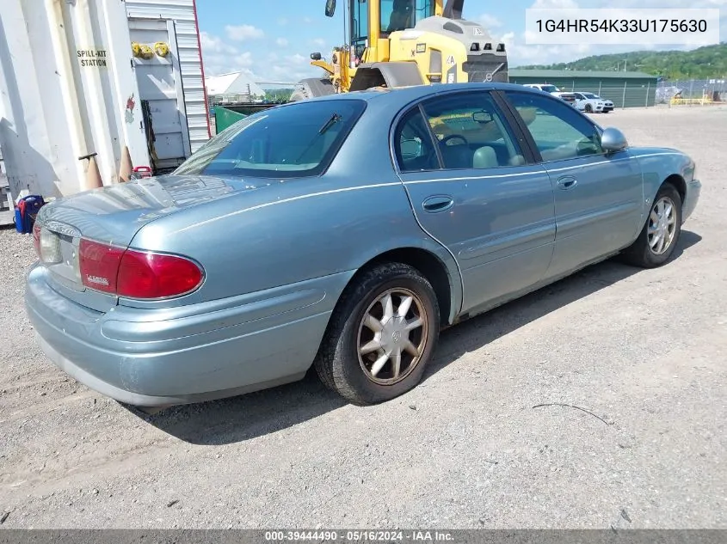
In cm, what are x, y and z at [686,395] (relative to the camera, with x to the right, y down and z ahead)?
(165, 63, 285)

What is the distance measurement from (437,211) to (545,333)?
131cm

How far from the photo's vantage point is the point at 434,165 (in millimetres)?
3096

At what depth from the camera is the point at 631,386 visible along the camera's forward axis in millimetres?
2955

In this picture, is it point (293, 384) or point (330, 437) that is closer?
point (330, 437)

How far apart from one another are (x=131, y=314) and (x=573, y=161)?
3.05m

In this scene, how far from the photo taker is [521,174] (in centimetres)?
346

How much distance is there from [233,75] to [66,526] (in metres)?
40.4

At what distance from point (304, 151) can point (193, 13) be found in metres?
10.5

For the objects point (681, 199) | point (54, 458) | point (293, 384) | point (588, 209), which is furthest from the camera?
point (681, 199)

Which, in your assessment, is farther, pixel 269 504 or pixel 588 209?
pixel 588 209

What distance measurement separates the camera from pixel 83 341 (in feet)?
7.70

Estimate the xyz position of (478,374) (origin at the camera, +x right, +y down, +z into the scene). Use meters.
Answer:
(0.66, 0.58, 3.17)

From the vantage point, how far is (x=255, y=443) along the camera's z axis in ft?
8.66

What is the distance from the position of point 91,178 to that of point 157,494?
6063mm

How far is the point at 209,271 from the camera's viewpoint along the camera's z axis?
7.22 feet

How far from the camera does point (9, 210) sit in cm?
686

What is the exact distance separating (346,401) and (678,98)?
6236 centimetres

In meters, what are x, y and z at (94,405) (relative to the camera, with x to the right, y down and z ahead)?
(-1.44, 0.71, 2.98)

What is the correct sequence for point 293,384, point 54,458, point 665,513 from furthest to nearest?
point 293,384, point 54,458, point 665,513

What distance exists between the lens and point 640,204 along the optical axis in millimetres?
4406

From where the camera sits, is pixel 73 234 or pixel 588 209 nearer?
pixel 73 234

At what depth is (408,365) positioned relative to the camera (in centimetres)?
304
